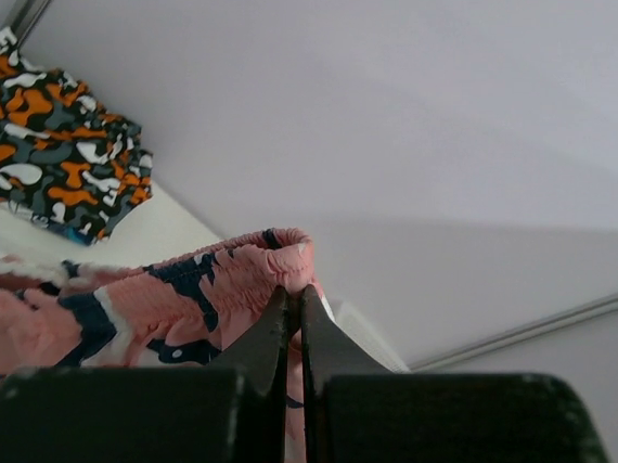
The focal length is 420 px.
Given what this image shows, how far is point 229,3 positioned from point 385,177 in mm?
394

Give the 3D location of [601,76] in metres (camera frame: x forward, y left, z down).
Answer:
(0.644, -0.433, -0.230)

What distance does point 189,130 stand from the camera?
78.7 cm

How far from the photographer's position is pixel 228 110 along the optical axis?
2.471 ft

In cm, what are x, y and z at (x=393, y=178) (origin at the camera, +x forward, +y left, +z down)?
(81.1, -15.6, -10.0)

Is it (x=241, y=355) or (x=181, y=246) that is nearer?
(x=241, y=355)

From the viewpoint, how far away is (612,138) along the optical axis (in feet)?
2.324

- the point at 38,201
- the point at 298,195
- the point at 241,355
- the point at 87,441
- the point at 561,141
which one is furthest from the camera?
the point at 298,195

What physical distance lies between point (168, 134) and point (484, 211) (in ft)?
2.040

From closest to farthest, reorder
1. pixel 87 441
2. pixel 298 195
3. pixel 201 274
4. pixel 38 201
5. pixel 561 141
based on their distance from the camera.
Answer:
pixel 87 441, pixel 201 274, pixel 38 201, pixel 561 141, pixel 298 195

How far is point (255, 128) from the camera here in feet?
2.528

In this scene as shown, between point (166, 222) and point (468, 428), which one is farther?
point (166, 222)

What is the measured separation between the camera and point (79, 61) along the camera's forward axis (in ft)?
2.362

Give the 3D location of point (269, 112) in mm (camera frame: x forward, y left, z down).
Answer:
(748, 70, -208)

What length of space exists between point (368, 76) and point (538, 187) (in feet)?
1.241

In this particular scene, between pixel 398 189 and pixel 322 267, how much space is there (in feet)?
0.884

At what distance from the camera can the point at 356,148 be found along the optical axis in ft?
2.550

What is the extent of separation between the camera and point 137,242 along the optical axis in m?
0.760

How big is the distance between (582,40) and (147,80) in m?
0.674

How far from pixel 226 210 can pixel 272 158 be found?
0.172 metres

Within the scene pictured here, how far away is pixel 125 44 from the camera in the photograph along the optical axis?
0.694 metres

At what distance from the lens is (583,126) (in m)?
0.701
